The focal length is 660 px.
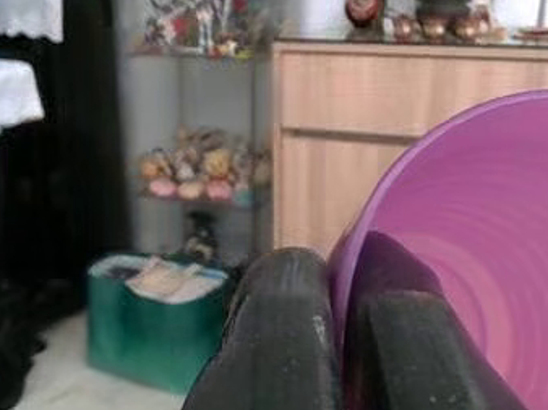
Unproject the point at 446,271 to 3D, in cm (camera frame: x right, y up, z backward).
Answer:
(3.7, -1.4, -14.1)

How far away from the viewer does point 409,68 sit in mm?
1075

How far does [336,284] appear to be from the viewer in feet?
0.268

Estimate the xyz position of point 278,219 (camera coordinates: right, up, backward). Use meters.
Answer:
(0.008, -0.028, -1.219)

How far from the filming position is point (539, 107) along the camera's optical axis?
9.6 cm

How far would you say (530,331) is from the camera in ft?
0.446

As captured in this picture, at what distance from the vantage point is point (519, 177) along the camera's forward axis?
0.395ft

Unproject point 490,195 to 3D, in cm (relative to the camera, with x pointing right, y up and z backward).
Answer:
(4.1, 0.2, -12.6)

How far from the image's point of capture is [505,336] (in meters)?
0.139

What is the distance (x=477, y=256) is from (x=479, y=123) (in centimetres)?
4.7

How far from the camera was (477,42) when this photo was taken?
1.049 m

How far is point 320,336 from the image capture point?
0.066 m

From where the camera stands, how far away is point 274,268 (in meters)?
0.076
